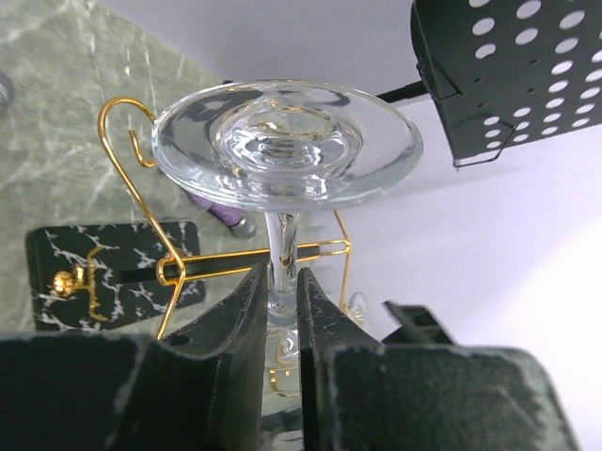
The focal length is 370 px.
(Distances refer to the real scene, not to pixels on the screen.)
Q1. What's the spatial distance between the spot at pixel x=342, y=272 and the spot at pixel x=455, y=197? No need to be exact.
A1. 36 cm

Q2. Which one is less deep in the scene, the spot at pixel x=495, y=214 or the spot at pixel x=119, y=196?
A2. the spot at pixel x=119, y=196

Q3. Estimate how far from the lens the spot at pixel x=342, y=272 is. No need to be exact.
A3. 106 cm

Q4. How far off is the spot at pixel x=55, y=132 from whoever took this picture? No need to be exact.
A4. 47 cm

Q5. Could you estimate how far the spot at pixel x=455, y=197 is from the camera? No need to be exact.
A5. 94 cm

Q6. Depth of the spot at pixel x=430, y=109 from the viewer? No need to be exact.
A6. 98 cm

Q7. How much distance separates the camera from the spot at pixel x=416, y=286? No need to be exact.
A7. 97 cm

